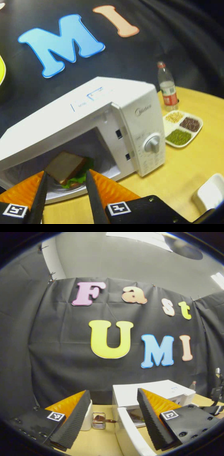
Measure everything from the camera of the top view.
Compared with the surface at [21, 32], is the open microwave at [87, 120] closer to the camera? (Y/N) Y
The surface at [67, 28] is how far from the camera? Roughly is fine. 49 centimetres
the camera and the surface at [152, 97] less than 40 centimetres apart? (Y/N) Y
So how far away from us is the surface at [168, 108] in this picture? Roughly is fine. 53 centimetres
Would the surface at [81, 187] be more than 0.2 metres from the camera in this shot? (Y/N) Y
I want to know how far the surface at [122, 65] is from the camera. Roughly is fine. 65 centimetres
